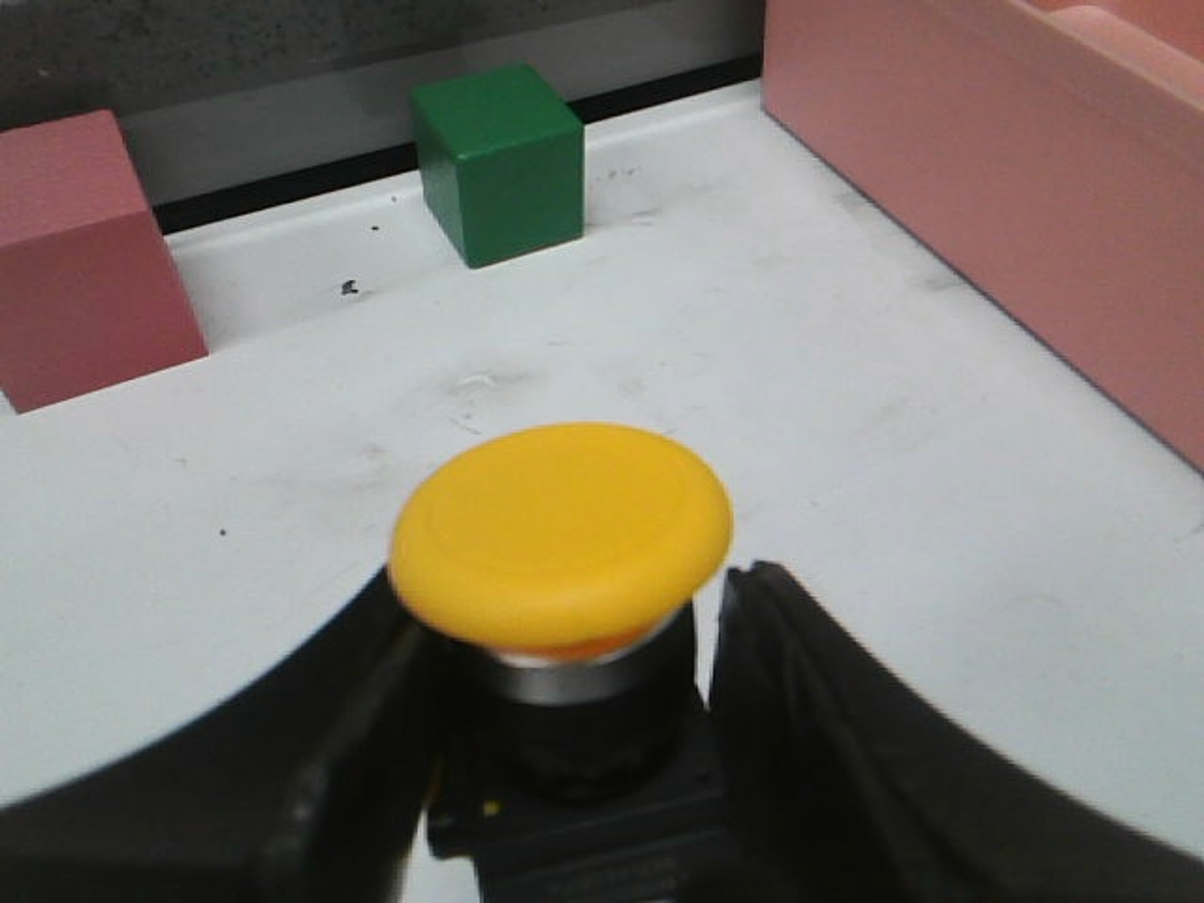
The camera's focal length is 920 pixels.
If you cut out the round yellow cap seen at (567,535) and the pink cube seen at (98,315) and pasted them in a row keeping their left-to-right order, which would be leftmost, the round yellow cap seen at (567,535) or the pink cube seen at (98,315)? the pink cube
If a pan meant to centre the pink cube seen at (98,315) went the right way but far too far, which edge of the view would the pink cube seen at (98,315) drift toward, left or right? right
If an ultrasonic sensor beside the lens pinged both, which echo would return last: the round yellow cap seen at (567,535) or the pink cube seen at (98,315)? the pink cube
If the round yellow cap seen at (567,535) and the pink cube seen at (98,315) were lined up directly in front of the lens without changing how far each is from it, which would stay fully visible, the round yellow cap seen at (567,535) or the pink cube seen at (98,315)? the round yellow cap
